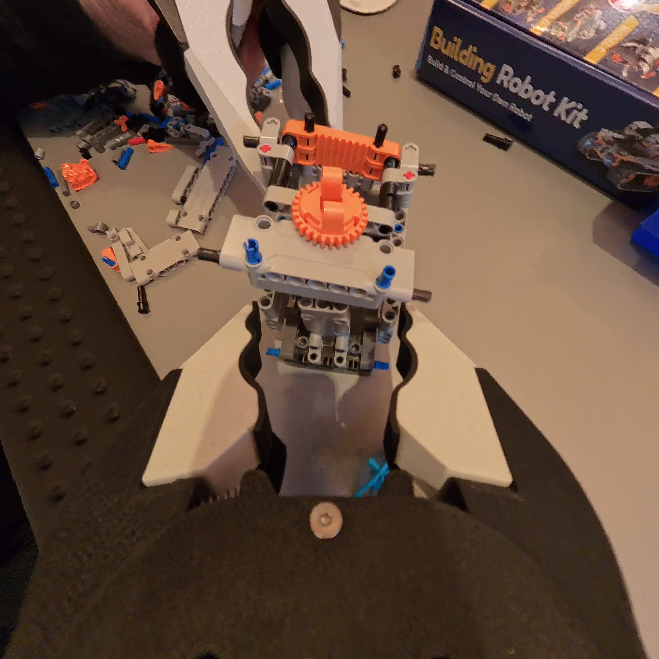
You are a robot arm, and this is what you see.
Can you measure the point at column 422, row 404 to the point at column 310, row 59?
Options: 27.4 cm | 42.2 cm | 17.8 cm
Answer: 17.8 cm
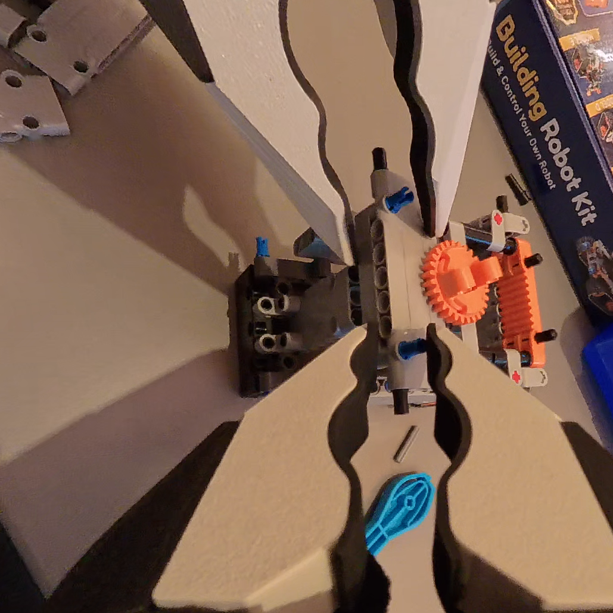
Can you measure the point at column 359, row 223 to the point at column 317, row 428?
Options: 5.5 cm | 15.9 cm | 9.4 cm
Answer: 9.4 cm
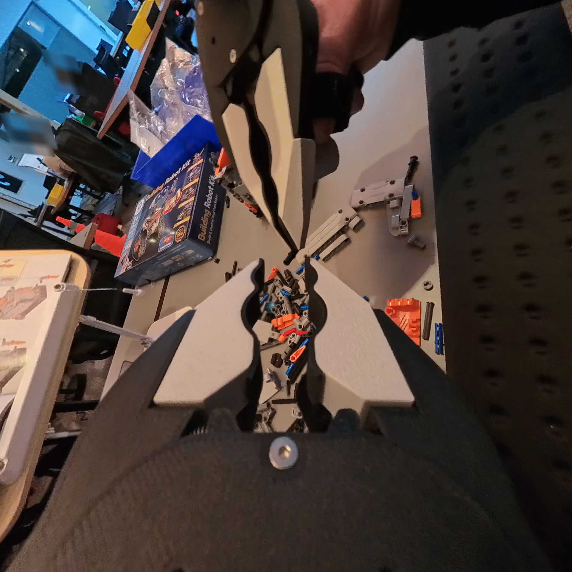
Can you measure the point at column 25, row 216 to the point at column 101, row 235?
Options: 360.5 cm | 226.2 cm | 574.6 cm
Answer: 360.5 cm
